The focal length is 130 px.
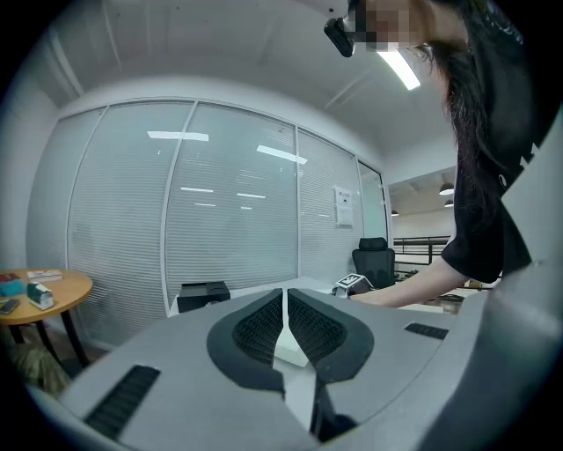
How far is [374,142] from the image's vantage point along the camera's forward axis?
2012 mm

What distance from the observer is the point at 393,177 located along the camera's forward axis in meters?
1.867

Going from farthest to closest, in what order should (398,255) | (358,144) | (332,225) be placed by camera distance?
1. (398,255)
2. (358,144)
3. (332,225)

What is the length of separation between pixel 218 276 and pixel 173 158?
0.908 m

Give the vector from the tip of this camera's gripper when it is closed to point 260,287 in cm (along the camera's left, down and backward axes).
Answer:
(15.6, 38.1, -76.4)

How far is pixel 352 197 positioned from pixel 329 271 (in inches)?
36.68

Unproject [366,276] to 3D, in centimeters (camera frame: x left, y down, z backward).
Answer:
(-89.6, 54.0, -122.8)

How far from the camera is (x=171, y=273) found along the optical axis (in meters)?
0.716

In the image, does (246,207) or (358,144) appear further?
(358,144)

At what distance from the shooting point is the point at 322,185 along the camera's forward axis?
4.310 ft

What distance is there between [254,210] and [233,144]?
590 mm

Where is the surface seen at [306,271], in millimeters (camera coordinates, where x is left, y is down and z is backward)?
(-222, 421, -1159)

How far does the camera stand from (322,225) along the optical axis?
1.275 m

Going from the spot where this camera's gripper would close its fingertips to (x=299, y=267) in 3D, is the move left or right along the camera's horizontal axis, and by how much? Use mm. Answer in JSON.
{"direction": "right", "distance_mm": 143}

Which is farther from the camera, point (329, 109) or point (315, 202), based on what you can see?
point (329, 109)

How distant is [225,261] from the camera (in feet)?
2.904

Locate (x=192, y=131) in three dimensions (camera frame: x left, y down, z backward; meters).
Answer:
(0.714, -0.746, -0.809)

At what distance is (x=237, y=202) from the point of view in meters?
0.952

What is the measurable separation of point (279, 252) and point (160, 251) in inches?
34.06

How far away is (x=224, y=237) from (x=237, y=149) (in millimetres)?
711

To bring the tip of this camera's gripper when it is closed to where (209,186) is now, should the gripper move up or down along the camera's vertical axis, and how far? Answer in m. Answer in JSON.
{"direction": "up", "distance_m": 0.335}

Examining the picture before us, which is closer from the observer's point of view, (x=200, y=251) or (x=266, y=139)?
(x=200, y=251)

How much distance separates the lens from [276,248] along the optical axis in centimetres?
105.5

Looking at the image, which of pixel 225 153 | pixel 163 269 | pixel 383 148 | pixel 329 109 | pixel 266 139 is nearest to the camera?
pixel 163 269

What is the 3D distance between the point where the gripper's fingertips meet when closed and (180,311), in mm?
637

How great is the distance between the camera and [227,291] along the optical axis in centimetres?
58.5

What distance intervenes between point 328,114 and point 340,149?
57.8cm
